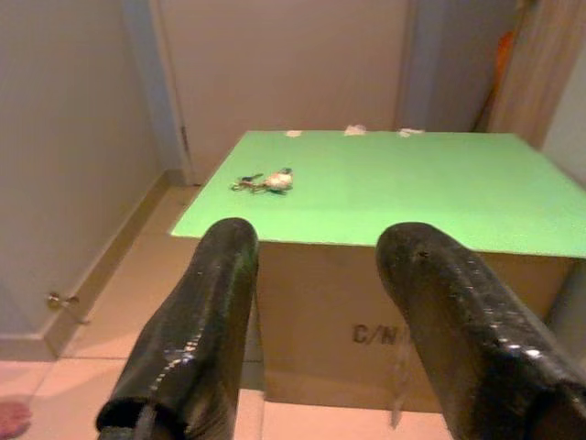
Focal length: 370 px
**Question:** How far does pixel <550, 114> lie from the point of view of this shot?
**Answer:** Close to 851 mm.

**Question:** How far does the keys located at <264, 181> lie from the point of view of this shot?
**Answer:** Close to 611 mm.

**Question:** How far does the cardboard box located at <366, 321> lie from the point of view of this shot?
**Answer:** Close to 644 mm.

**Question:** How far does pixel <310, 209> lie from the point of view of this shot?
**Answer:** Close to 554 mm.

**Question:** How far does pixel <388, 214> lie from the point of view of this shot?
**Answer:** Close to 534 mm.

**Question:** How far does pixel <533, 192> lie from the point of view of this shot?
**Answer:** Close to 573 mm.

